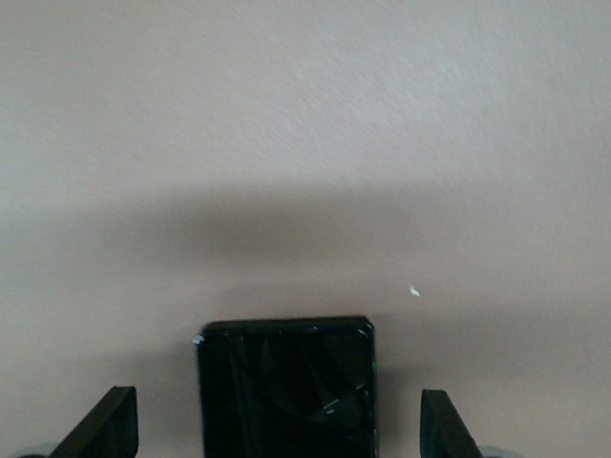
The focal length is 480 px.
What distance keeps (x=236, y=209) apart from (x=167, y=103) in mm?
49

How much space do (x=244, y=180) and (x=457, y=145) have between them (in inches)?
3.34

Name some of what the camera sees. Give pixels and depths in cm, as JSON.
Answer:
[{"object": "slab", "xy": [288, 412], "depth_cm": 19.3}]

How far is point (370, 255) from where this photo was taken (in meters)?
0.194

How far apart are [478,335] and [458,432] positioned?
8.2 cm

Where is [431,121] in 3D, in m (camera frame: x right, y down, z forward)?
(0.049, -0.042, 0.186)

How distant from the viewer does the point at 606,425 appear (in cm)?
19.9

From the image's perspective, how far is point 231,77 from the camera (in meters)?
0.185

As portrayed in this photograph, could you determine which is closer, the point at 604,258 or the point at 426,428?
the point at 426,428

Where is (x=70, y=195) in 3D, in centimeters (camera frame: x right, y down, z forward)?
(-9.4, -1.4, 19.3)

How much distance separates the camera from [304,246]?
19.4 cm

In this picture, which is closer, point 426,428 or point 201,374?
point 426,428

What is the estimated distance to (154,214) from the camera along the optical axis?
7.61 inches

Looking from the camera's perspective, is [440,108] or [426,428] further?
[440,108]

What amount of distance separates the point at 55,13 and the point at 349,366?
17.9 centimetres

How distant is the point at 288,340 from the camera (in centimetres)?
18.9

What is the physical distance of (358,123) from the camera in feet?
0.612

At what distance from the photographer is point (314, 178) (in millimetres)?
190
